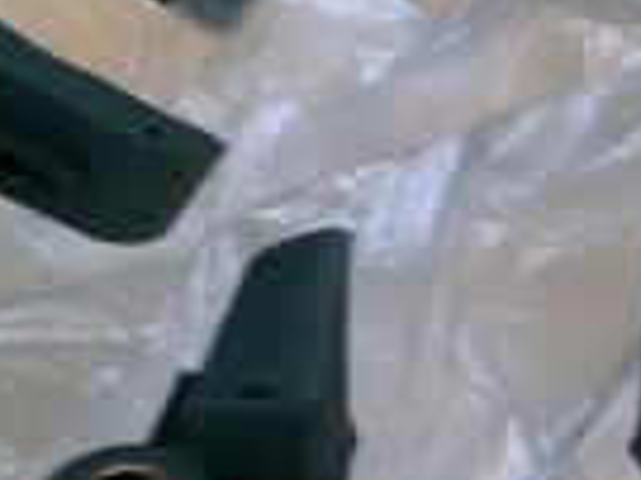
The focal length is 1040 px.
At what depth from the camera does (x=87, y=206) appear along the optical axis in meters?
0.162

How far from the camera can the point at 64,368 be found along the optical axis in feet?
1.053

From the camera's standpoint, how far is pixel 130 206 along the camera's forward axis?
161mm

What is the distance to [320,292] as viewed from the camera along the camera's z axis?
9.3 centimetres

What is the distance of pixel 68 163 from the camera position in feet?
0.515

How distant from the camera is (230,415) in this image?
0.241 feet

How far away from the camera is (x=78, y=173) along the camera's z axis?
0.158 meters

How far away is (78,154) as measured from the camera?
15.7 cm
